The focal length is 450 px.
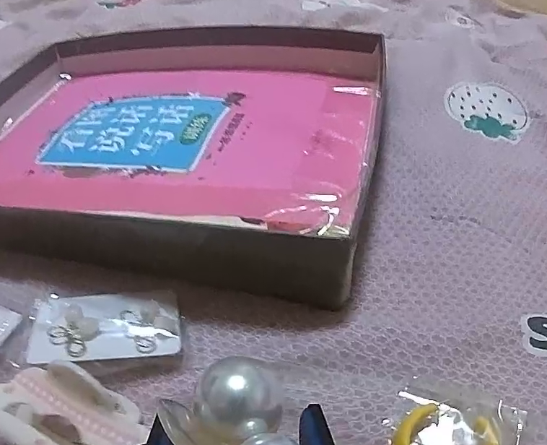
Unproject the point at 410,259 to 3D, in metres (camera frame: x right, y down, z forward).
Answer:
(0.062, 0.015, 0.192)

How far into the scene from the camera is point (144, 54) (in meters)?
0.37

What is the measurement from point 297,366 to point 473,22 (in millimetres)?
458

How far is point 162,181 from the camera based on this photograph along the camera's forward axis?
24.8cm

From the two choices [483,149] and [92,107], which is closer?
[483,149]

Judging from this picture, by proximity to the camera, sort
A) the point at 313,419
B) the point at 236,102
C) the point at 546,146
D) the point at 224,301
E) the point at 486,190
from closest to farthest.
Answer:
the point at 313,419 < the point at 224,301 < the point at 486,190 < the point at 546,146 < the point at 236,102

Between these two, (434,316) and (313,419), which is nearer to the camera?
(313,419)

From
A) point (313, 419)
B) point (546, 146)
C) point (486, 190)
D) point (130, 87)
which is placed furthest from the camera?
point (130, 87)

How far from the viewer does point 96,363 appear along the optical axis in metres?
0.16

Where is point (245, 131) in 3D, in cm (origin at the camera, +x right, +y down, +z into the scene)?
(-1.7, -5.9, 27.9)

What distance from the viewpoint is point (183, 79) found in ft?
1.14

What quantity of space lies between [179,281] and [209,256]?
0.03 meters

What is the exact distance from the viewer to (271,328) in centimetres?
17.3

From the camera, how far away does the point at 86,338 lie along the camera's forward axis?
0.16 meters

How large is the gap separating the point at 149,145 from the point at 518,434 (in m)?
0.26

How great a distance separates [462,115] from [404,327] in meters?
0.17

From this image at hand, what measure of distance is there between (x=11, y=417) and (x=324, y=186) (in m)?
0.18

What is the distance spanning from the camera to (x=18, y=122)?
0.34 metres

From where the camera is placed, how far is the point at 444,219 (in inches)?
8.21

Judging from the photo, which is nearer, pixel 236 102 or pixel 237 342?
pixel 237 342

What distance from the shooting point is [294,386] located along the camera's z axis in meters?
0.15

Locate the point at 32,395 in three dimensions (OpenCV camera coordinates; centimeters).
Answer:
(-8.5, 5.8, 13.1)

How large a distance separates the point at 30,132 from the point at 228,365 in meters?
0.30
